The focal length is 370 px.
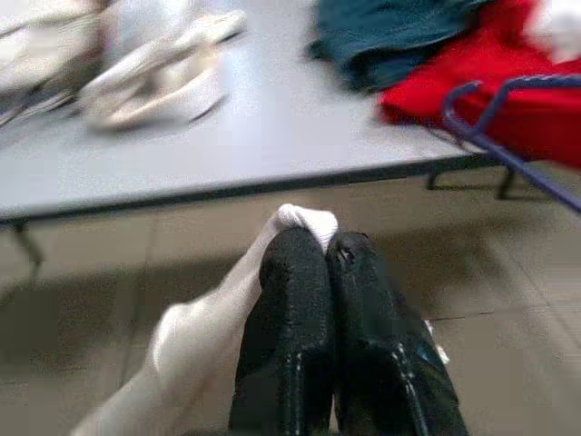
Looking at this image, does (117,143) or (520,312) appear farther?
(520,312)

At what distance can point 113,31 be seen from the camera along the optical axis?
352 millimetres

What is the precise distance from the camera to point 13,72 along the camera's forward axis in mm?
302

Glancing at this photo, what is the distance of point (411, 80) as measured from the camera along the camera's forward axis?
1.107 ft

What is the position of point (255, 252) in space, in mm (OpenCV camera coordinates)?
(-11, 10, 106)

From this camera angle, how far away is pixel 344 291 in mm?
69

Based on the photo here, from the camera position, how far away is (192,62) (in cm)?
32.8

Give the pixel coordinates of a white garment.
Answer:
[210, 328]

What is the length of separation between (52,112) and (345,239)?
351 mm

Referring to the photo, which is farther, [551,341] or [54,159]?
[551,341]

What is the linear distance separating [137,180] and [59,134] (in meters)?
0.11

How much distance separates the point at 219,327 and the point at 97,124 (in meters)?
0.29

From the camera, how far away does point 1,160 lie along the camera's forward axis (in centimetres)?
30.1

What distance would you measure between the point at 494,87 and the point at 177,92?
0.26 meters

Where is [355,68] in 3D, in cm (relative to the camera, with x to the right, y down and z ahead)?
(6.2, -15.1, 37.4)

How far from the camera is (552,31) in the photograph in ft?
1.04

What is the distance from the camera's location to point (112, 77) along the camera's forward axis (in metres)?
0.32
